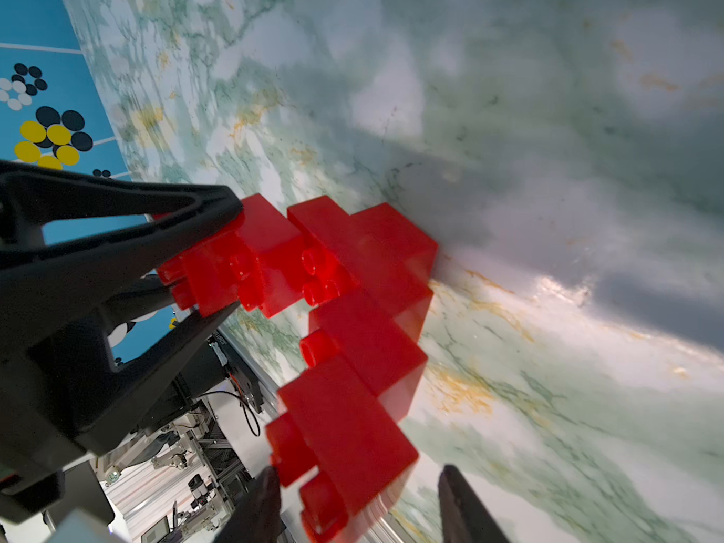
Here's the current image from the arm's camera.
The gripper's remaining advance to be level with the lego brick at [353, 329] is 21 mm.
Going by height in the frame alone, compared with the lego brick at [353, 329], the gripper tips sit lower.
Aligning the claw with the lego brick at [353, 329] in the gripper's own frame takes 0 mm to the right and 34 mm up.
